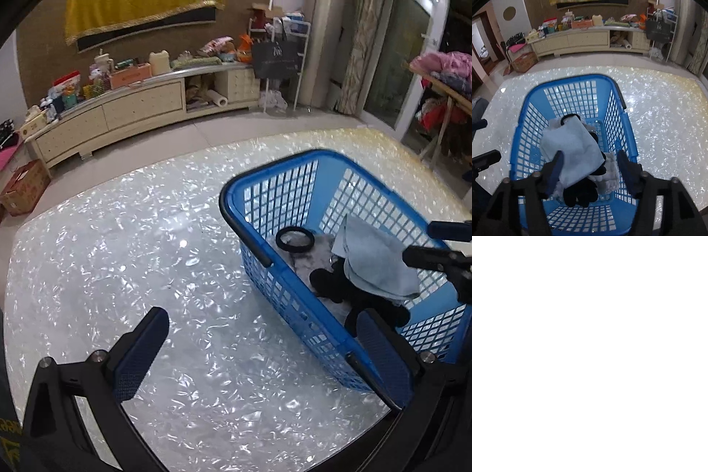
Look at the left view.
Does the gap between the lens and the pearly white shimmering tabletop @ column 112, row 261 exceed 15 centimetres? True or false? True.
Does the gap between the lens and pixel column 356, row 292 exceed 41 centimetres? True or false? False.
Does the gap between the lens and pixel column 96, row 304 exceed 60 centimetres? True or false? False.
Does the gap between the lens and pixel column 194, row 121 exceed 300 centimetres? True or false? False.
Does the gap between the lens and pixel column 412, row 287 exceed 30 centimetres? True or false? False.
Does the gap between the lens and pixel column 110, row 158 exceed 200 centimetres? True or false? False.
